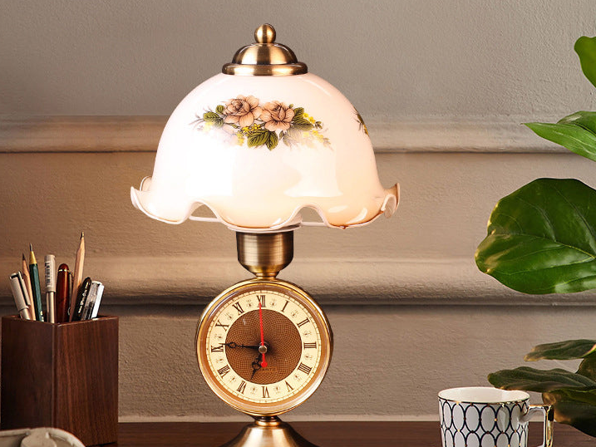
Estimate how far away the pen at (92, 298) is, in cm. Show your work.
Edges: (99, 281), (87, 320)
Physical span across the line of sight ≈ 3.4 cm
Span in the image = √((99 − 87)² + (320 − 281)²) = 41 px
Focal length ≈ 2290 px
Depth = focal length × physical span / span in the image = 2290 × 3.4 / 41 = 189.9 cm
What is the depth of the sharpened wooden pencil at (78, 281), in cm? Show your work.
Edges: (81, 233), (70, 320)
Physical span across the line of sight ≈ 7.5 cm
Span in the image = √((81 − 70)² + (320 − 233)²) = 88 px
Depth = focal length × physical span / span in the image = 2290 × 7.5 / 88 = 195.2 cm
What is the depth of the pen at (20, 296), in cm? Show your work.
Edges: (14, 272), (26, 320)
Physical span across the line of sight ≈ 4.1 cm
Span in the image = √((26 − 14)² + (320 − 272)²) = 49 px
Depth = focal length × physical span / span in the image = 2290 × 4.1 / 49 = 191.6 cm
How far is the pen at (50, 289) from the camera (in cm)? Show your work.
Edges: (50, 254), (50, 323)
Physical span across the line of sight ≈ 5.8 cm
Span in the image = 323 − 254 = 69 px
Depth = focal length × physical span / span in the image = 2290 × 5.8 / 69 = 192.5 cm
